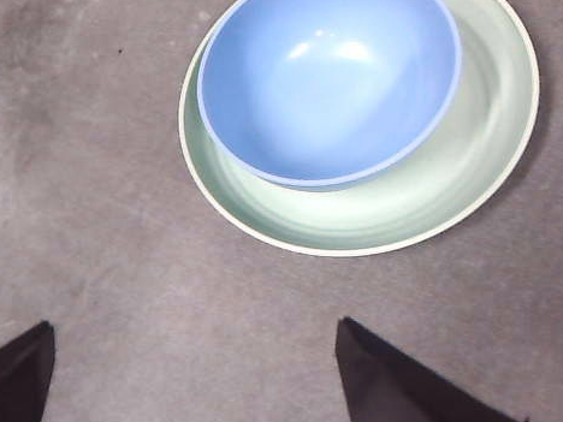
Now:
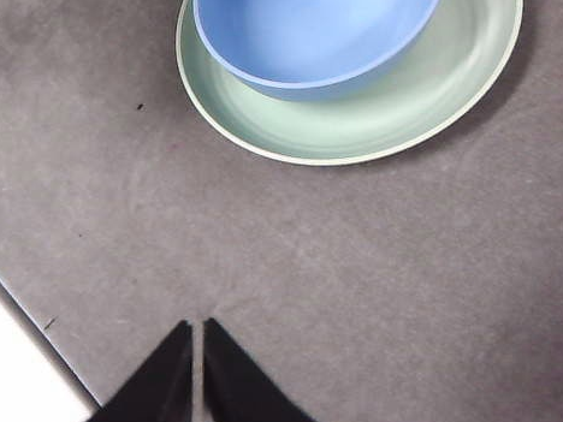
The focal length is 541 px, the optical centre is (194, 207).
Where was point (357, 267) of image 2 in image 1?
[191, 212]
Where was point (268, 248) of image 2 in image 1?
[119, 220]
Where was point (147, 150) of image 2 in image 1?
[4, 174]
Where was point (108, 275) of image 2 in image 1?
out of view
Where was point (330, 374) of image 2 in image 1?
[187, 305]
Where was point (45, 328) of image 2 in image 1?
out of view
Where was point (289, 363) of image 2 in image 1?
[153, 308]
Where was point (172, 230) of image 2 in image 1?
[37, 232]
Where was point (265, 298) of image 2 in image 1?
[124, 262]
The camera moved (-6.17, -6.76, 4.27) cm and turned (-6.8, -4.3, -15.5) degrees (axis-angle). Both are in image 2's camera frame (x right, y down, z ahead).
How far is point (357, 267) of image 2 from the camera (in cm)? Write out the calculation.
Same point in image 1: (191, 212)
Lens distortion: small
Without the rotation = (191, 212) rotated by (6.8, 4.3, 15.5) degrees = (239, 153)
Parallax in x = 239 - 357 = -118 px
Pixels from centre = 239 - 194 = 45 px
Depth = (focal length * move right - pixels from centre * move ahead) / parallax = (541 * (-6.17) - 45 * 4.27) / (-118) = (-3337.97 - 192.15) / (-118) = -3530.12 / (-118) = 29.9 cm
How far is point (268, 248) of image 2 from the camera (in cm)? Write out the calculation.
Same point in image 1: (119, 220)
Lens distortion: small
Without the rotation = (119, 220) rotated by (6.8, 4.3, 15.5) degrees = (167, 141)
Parallax in y = 141 - 248 = -107 px
Pixels from centre = 141 - 207 = -66 px
Depth = (focal length * move down - pixels from centre * move ahead) / parallax = (541 * (-6.76) - (-66) * 4.27) / (-107) = (-3657.16 - (-281.82)) / (-107) = -3375.34 / (-107) = 31.5 cm
